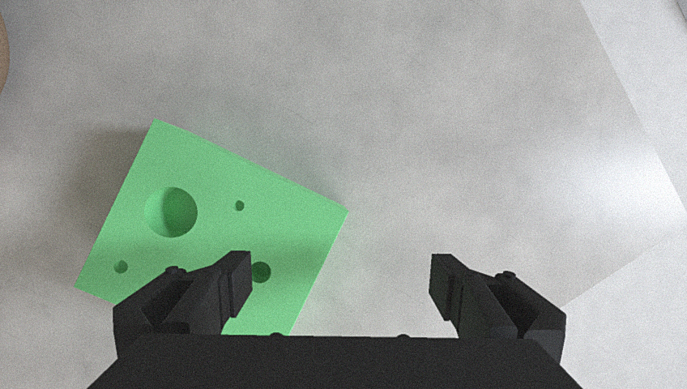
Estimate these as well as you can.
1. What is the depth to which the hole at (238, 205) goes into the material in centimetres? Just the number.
0.4
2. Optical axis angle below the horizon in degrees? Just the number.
85
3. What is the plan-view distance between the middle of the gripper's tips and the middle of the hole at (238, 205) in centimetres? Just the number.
6.7
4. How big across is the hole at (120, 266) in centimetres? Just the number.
0.8
